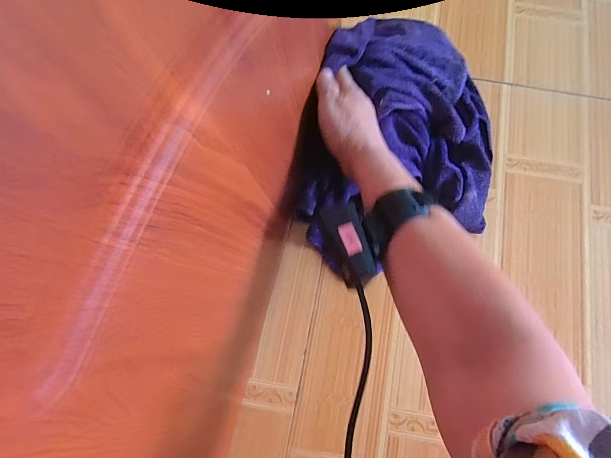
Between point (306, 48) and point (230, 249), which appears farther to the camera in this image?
point (306, 48)

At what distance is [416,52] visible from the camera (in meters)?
0.422

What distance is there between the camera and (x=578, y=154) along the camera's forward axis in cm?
41.9

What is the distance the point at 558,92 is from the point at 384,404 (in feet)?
1.448

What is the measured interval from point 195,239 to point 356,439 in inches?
11.37

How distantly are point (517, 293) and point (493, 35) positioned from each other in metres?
0.416

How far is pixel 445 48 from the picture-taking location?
0.432 meters

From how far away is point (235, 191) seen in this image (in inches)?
9.64

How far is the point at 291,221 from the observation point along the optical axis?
0.427m

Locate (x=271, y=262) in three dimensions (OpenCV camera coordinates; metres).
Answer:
(-0.033, 0.035, 0.380)

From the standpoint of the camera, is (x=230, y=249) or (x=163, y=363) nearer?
(x=163, y=363)

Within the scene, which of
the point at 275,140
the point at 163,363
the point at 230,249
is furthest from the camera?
the point at 275,140

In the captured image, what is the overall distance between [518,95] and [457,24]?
0.438 ft

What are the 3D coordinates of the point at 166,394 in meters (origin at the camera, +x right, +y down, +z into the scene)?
(-0.074, 0.090, 0.212)

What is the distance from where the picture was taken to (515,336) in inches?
8.18

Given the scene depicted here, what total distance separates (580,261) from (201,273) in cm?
41.0

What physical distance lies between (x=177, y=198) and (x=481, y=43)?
0.484 m

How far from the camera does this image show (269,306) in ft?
1.355

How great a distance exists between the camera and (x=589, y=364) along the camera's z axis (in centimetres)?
36.2

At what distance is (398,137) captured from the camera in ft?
1.344

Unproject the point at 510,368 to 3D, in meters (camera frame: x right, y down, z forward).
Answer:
(0.119, 0.082, 0.201)

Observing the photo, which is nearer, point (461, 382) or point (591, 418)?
point (591, 418)

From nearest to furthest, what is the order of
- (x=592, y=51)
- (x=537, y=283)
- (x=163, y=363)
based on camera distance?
1. (x=163, y=363)
2. (x=537, y=283)
3. (x=592, y=51)
